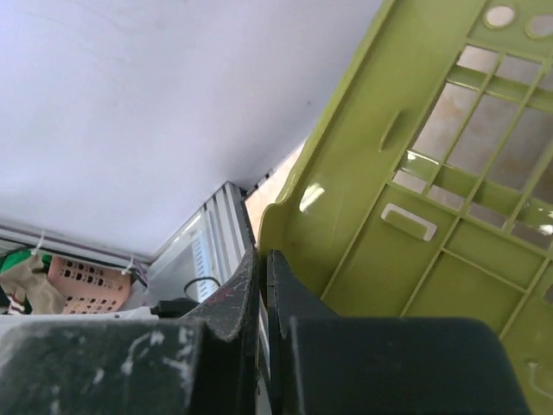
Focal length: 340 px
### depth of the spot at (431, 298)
6.0 in

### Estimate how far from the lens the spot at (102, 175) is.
22.7 in

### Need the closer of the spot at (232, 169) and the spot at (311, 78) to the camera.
The spot at (311, 78)

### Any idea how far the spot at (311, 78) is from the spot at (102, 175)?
15.2 in

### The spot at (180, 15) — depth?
16.7 in

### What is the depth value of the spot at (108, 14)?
15.9 in

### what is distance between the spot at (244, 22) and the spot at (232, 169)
10.2 in

